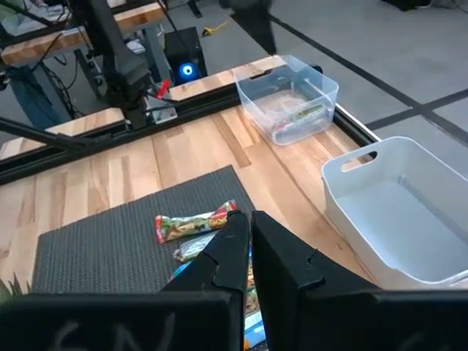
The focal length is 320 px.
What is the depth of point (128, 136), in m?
0.70
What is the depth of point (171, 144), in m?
0.67
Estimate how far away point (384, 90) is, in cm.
214.9
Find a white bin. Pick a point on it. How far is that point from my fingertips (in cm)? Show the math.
Where the fingertips would meet: at (254, 226), depth ≈ 10.9 cm
White bin: at (433, 235), depth ≈ 40.7 cm
Ahead = object depth - fingertip depth = 40.7 - 10.9 = 29.8 cm
Right of the fingertips ≈ 26.1 cm
Down from the fingertips ≈ 6.3 cm
Straight-line distance = √(ahead² + right² + down²) = √(29.8² + 26.1² + 6.3²) = 40.1 cm
